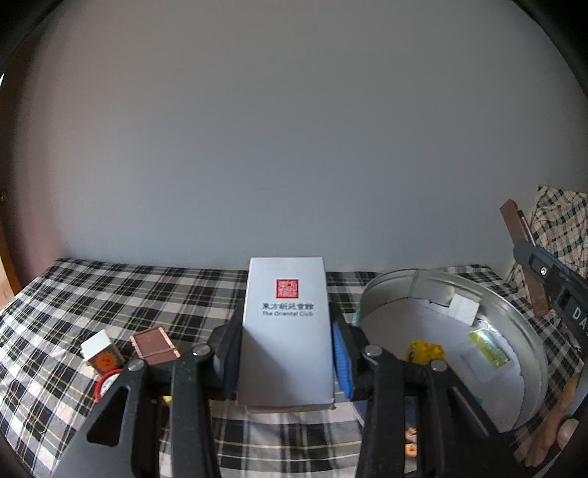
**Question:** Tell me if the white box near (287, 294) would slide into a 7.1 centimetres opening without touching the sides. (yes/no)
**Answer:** yes

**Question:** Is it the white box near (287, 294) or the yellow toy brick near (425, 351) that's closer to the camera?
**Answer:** the white box

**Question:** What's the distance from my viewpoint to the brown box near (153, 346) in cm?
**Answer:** around 19.2 centimetres

